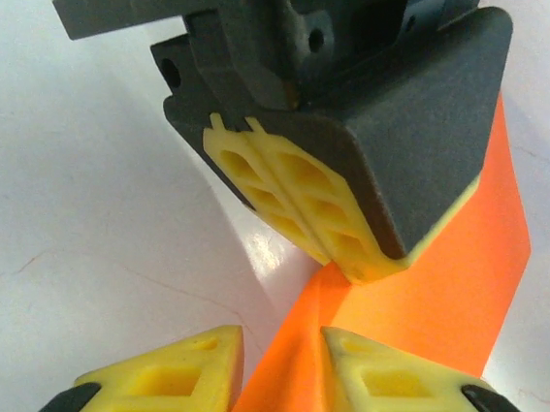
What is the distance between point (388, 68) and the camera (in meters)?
0.061

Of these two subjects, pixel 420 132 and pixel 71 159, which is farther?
pixel 71 159

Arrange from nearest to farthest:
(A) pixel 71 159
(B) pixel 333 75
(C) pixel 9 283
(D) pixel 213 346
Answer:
(B) pixel 333 75
(D) pixel 213 346
(C) pixel 9 283
(A) pixel 71 159

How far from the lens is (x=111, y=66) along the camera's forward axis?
0.146 m

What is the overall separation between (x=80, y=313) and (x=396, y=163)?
97mm

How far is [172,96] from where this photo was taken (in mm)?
81

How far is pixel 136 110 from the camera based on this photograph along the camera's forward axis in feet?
0.471

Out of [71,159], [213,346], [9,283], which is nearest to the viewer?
[213,346]

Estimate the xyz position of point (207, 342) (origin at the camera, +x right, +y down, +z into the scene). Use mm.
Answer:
(-15, 29, 81)

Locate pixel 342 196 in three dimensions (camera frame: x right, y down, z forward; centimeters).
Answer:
(1.2, -0.2, 6.6)

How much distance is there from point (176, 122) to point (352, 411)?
67 mm

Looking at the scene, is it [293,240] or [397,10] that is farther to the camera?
[293,240]

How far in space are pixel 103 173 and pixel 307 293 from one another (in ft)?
0.275

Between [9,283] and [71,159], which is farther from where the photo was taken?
[71,159]

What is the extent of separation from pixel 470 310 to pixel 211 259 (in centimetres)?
12.5

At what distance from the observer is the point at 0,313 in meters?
0.101

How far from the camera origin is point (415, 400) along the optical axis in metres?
0.060

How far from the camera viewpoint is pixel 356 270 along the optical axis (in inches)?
3.69

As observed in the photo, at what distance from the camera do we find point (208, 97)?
7.2cm

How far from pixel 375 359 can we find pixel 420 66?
5.4 cm

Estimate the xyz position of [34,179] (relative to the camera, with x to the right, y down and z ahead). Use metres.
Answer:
(-0.075, -0.008, 0.118)

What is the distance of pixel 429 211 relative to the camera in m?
0.073
